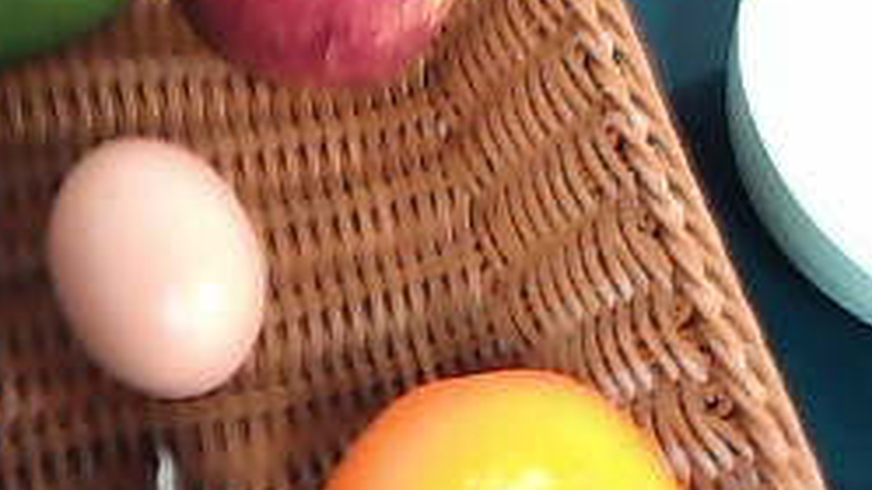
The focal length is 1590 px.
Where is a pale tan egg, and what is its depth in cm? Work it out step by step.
Pixel: (152, 243)
Opposite edges: (98, 147), (215, 382)
Span in the image = √((215 - 98)² + (382 - 147)²) = 263 px
True span ≈ 5.7 cm
Depth = focal length × true span / span in the image = 1590 × 5.7 / 263 = 34.5 cm
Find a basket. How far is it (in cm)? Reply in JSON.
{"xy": [488, 208], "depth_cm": 39.5}
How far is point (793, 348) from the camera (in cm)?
41.8
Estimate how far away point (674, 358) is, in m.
0.349
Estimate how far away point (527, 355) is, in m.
0.382
